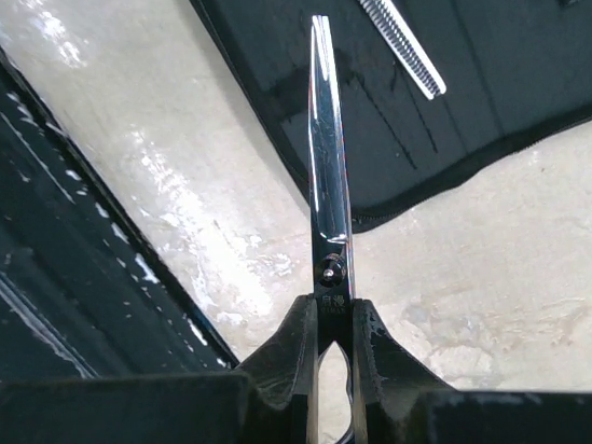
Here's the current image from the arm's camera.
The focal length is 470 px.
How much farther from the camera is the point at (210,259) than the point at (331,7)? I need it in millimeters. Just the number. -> 43
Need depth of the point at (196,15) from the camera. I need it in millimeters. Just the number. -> 216
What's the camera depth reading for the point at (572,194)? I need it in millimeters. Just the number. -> 257
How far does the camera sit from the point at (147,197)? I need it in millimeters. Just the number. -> 242
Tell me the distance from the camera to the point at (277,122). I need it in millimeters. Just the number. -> 223
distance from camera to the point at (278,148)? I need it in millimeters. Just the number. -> 227
